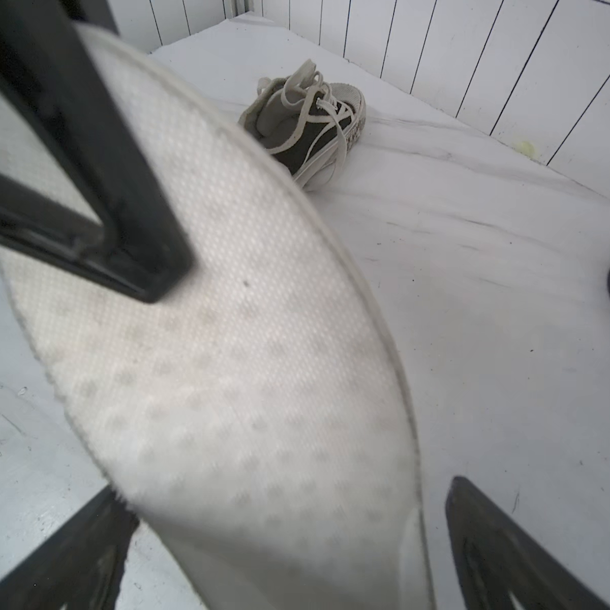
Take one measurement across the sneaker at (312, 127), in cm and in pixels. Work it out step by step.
Physical size: about 10.9 cm
Edge pixels: (258, 94), (348, 149)
Apparent size = sqrt((348 - 258)^2 + (149 - 94)^2) = 105 px
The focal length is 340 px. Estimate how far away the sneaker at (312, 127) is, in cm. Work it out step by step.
Depth = focal length * physical size / apparent size = 340 * 10.9 / 105 = 35.3 cm
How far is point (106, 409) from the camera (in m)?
0.080
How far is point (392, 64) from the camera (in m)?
0.504
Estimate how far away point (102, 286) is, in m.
0.069
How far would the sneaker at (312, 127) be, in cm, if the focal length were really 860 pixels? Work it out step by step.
Depth = focal length * physical size / apparent size = 860 * 10.9 / 105 = 89.3 cm
